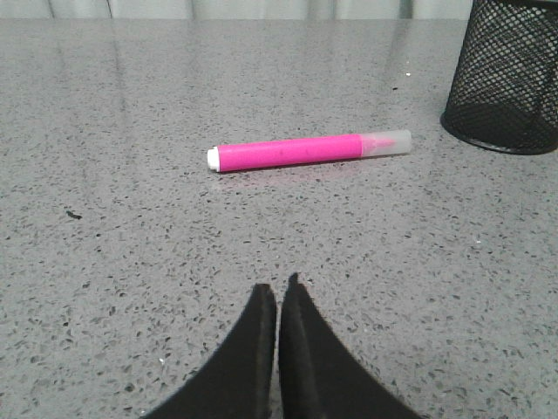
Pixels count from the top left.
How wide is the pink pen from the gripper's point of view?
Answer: about 15 millimeters
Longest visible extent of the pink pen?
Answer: about 132 millimeters
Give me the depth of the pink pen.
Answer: about 255 millimeters
